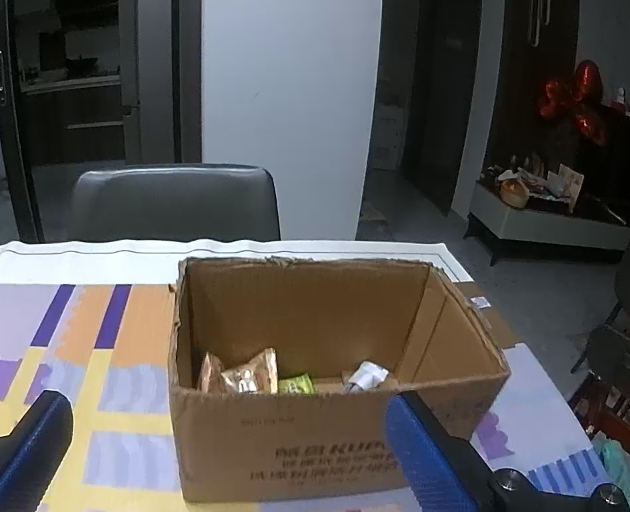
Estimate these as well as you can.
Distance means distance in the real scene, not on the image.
distance point [71, 38] and point [272, 455]
Answer:
3.68 meters
Is point [494, 153] in front of point [272, 455], as seen from the camera? Answer yes or no.
Answer:
No.
Does point [71, 147] fall at a range of less than 2 meters from the camera? Answer yes or no.
Answer:
No.
Checking: how far is point [53, 194] from my camera right now?
Answer:
2.41 meters.
